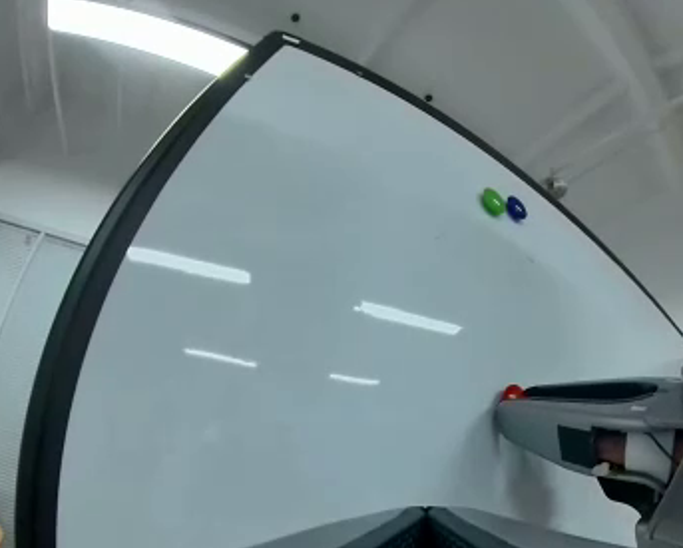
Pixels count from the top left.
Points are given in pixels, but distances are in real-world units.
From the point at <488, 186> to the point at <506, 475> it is 0.283m.
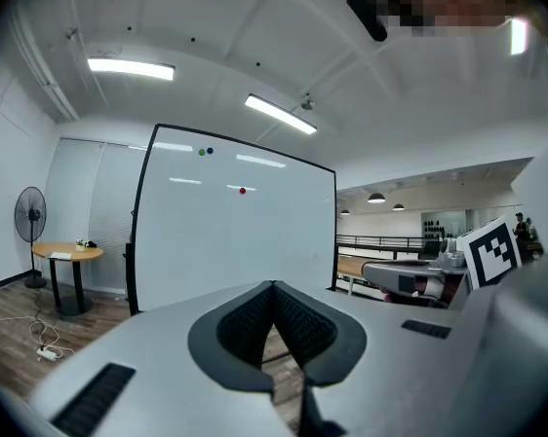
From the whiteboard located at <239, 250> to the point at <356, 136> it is 3.434m.
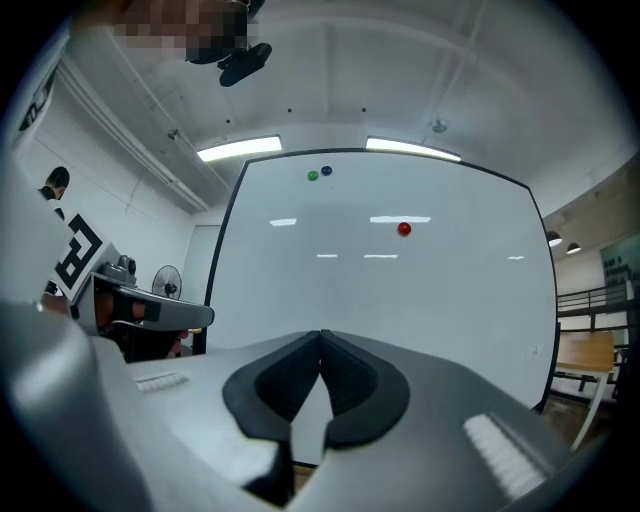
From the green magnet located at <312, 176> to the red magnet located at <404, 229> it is 0.272m.
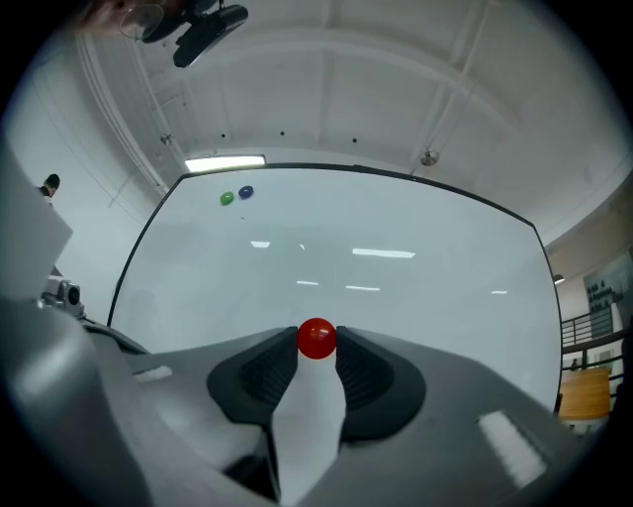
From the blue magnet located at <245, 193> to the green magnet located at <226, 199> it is 0.041m.
